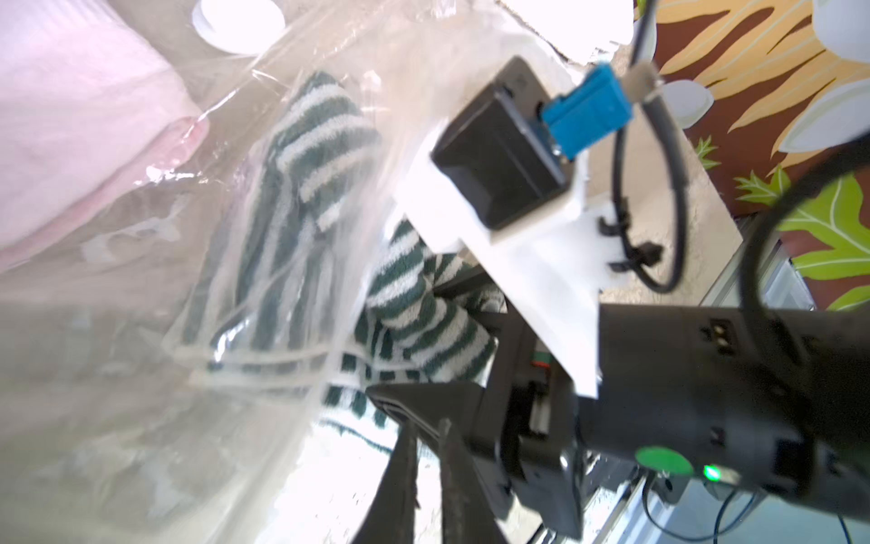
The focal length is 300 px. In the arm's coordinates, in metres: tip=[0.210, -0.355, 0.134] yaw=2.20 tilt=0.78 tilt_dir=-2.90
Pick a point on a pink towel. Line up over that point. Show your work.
Pink towel: at (101, 125)
Where the gripper would land: (369, 390)
Offset right in the image ≈ -0.166 m
Offset up in the image ≈ 0.146 m
Image right, in the arm's axes = (cos(yaw), sin(yaw)) = (cos(2.20), sin(2.20)) = (-0.589, 0.808)
Image up, in the arm's axes = (-sin(yaw), cos(yaw)) = (-0.808, -0.589)
Move = offset right * image right + offset up * image up = -0.166 * (-0.589, 0.808) + 0.146 * (-0.808, -0.589) = (-0.020, -0.220) m
Target = tip + move = (0.210, -0.355) + (-0.020, -0.220) = (0.190, -0.575) m
Distance to move = sqrt((-0.020)^2 + (-0.220)^2) = 0.221 m
Lined up already (within 0.02 m)? 0.221 >= 0.02, so no
